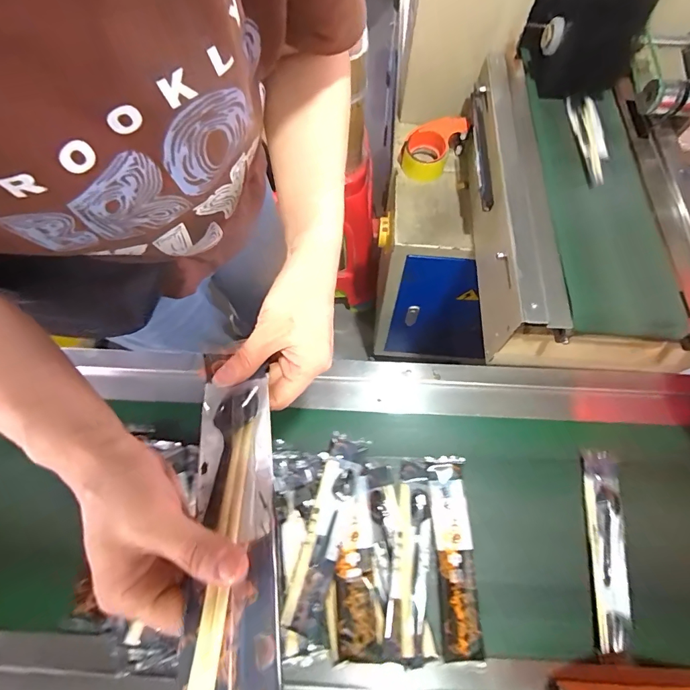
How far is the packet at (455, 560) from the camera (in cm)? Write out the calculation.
Opposite edges: (443, 456), (464, 661)
Real span ≈ 26.6 cm
Span in the image = √((464 - 443)² + (661 - 456)²) = 206 px
Focal length ≈ 400 px
Distance from the camera = focal length × real span / span in the image = 400 × 26.6 / 206 = 51.7 cm
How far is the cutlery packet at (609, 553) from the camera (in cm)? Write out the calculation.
Opposite edges: (598, 450), (615, 655)
Real span ≈ 27.1 cm
Span in the image = √((615 - 598)² + (655 - 450)²) = 206 px
Distance from the camera = focal length × real span / span in the image = 400 × 27.1 / 206 = 52.6 cm
